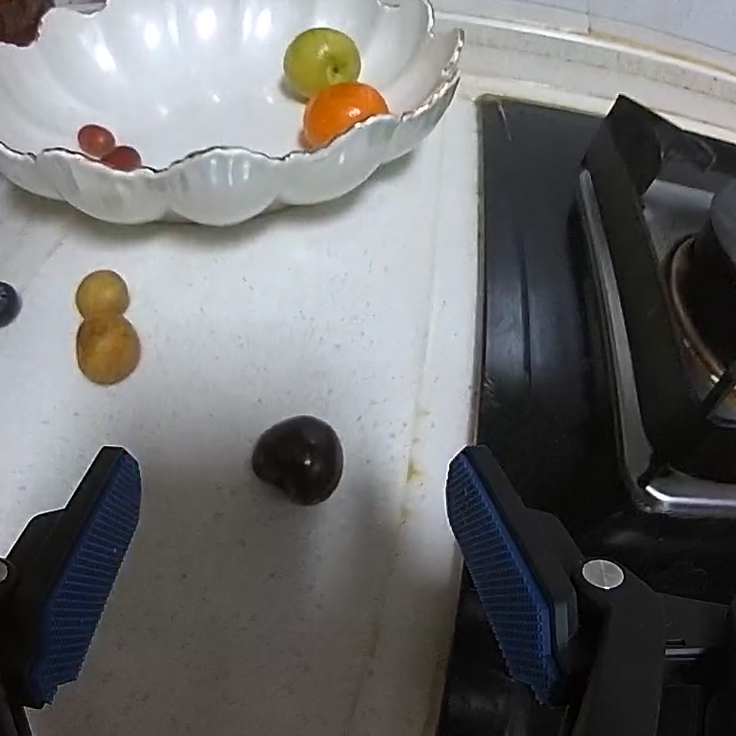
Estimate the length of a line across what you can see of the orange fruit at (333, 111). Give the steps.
True span ≈ 4.4 cm
Opposite edges: (302, 128), (375, 89)
Apparent span = √((375 - 302)² + (128 - 89)²) = 83 px
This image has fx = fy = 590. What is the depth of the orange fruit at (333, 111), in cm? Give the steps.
Distance from the camera = focal length × true span / apparent span = 590 × 4.4 / 83 = 31.3 cm
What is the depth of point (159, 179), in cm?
22.0
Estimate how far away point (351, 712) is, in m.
0.137
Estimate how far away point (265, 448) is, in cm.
18.6
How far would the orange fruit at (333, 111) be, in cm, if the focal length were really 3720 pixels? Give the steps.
Distance from the camera = focal length × true span / apparent span = 3720 × 4.4 / 83 = 197.2 cm
